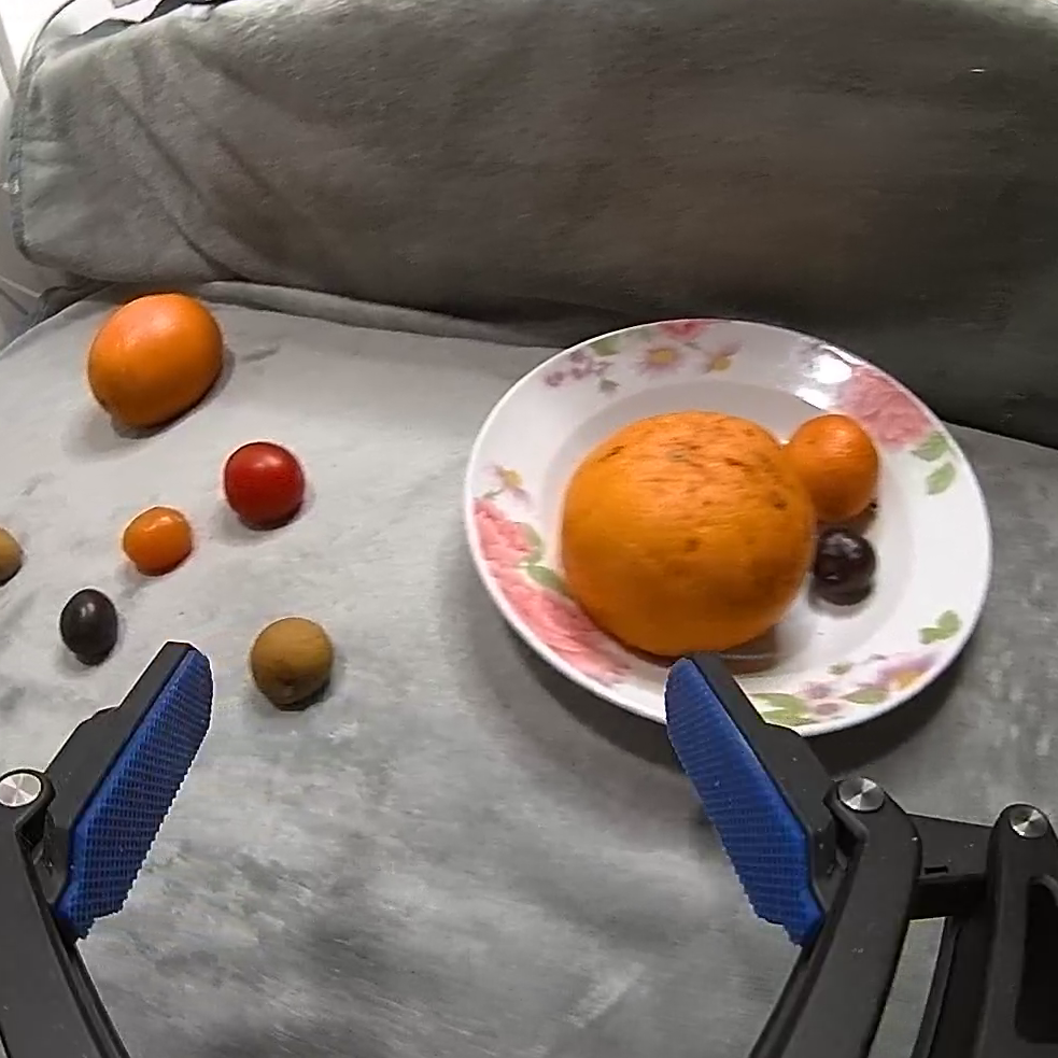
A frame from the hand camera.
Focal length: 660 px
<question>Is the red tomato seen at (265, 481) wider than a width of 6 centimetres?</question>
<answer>no</answer>
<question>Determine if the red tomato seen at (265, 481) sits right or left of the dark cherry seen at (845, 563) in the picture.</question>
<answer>left</answer>
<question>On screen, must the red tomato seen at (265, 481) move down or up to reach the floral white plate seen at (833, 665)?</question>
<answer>down</answer>
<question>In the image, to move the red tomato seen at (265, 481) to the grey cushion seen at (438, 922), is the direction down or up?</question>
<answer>down</answer>
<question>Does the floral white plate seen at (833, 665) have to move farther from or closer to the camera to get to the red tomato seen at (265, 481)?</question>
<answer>farther</answer>
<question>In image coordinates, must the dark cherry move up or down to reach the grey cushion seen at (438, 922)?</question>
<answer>down</answer>
